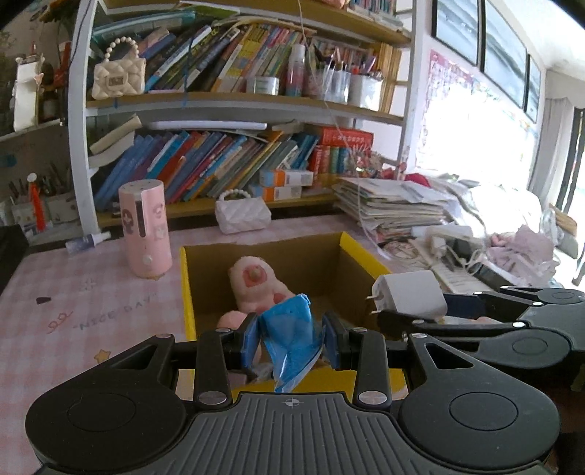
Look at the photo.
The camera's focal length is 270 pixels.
Depth to the crumpled blue plastic bag near (291, 333), please.
Approximately 0.128 m
Depth to the pink checked tablecloth near (73, 300), please.
Approximately 0.356 m
Depth to the point at (386, 330), please.
Approximately 0.183 m
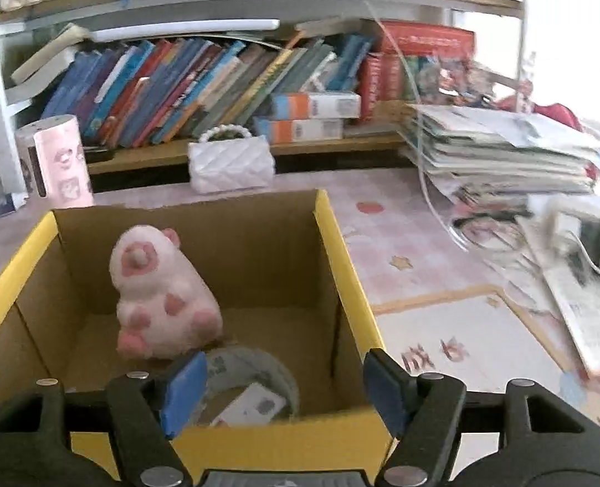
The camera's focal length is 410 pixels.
Depth to the box floor near (250, 330), please.
Approximately 0.359 m
Depth to the tape roll near (259, 371), please.
Approximately 0.284 m
Depth to the small white staple box near (250, 407), please.
Approximately 0.262 m
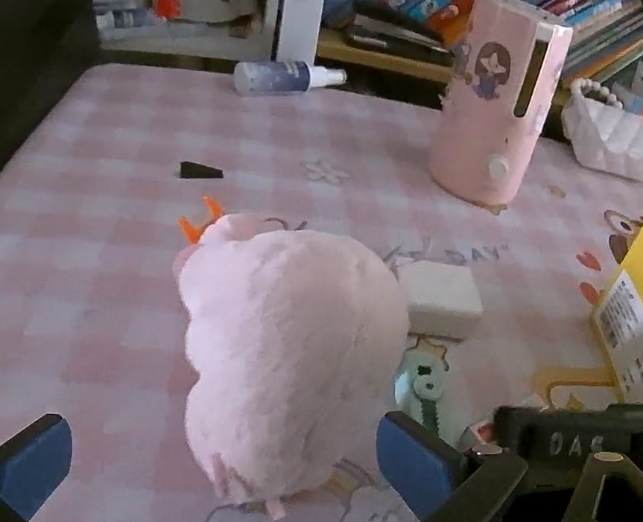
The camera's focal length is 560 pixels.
Depth to the pink plush toy near (287, 362), please.
Approximately 0.181 m
Depth to the checked tablecloth near (75, 279), please.
Approximately 0.292 m
Depth to the point at (137, 121), please.
Approximately 0.446 m
